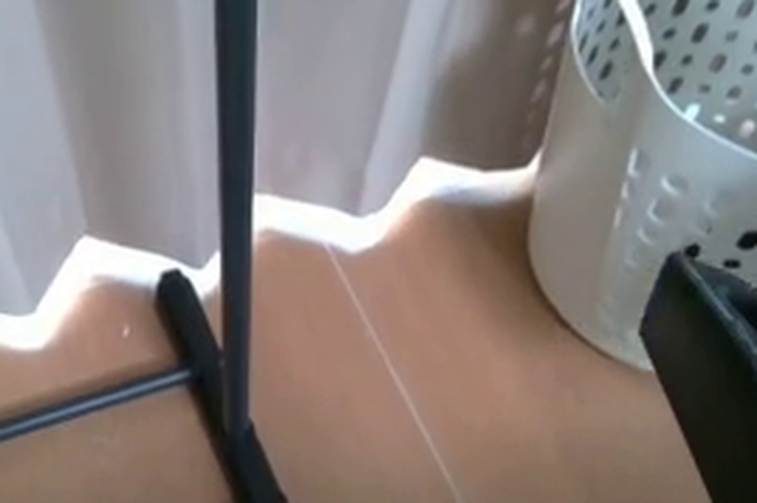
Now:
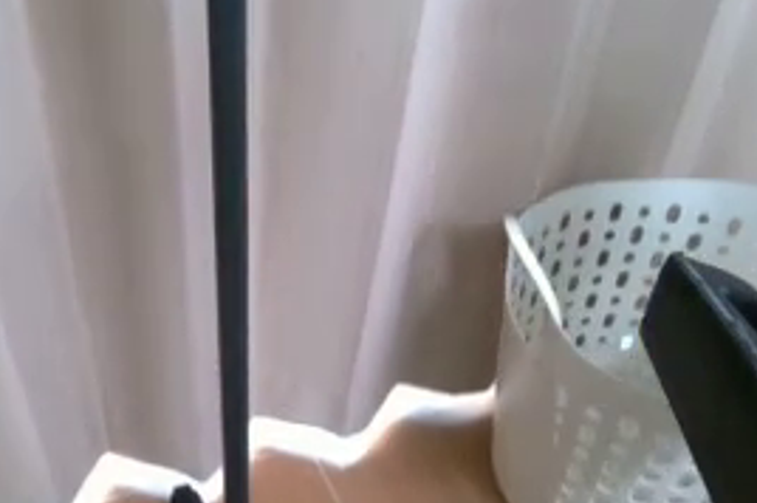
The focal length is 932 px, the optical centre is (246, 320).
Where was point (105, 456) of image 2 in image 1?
[82, 241]
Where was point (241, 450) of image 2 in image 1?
[241, 219]
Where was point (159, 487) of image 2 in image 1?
[144, 275]
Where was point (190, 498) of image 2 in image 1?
[181, 287]
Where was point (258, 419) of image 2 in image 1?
[261, 199]
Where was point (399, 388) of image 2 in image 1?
[424, 162]
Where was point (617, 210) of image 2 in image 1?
out of view
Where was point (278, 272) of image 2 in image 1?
[287, 8]
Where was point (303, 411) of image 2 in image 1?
[313, 188]
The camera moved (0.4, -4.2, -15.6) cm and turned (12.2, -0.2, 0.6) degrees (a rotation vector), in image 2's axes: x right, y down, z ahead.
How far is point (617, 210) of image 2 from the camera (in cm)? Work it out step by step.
Match in image 1: out of view, so can't triangulate
Depth by eye ≈ 108.7 cm
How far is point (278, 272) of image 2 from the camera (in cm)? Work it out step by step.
Match in image 1: (287, 8)
Lens distortion: small
With the camera's turn undone = (287, 8) rotated by (-12.2, 0.2, -0.6) degrees = (286, 217)
Disparity in y = 217 − 272 = -55 px
Pixels from centre = 217 − 320 = -103 px
Depth = (focal length × move down − pixels from centre × move ahead) ÷ disparity = (932 × (-4.2) − (-103) × (-15.6)) ÷ (-55) = (-3914.4 − 1606.8) ÷ (-55) = -5521.2 ÷ (-55) = 100.4 cm
